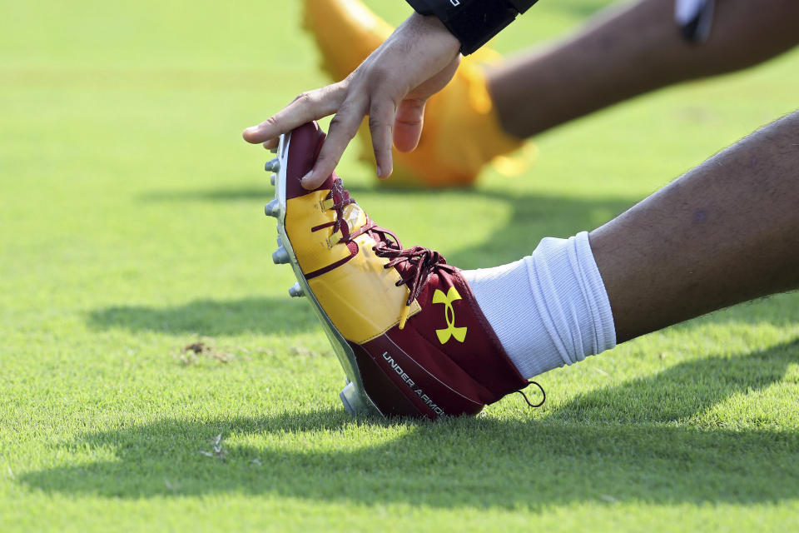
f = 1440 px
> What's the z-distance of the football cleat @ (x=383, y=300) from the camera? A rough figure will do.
4 feet
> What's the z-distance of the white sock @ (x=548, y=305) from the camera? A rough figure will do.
4 feet
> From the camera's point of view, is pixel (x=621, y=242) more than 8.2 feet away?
nope
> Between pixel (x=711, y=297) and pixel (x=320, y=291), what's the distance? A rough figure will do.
1 foot
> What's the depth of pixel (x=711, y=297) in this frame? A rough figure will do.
4 feet
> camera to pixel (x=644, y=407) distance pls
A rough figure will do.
4 feet
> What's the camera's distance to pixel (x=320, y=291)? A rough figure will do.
4 feet
